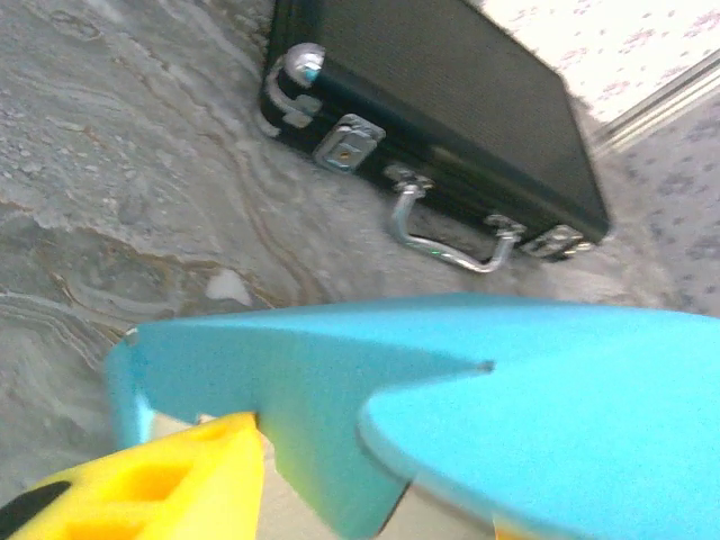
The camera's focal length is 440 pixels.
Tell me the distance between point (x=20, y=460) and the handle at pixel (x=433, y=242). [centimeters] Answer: 24.3
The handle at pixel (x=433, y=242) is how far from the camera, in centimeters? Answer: 30.7
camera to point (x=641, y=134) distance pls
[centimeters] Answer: 74.5
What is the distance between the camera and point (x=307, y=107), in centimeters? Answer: 24.2
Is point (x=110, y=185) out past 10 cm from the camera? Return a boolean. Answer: True
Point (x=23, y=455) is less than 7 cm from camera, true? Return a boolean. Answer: False
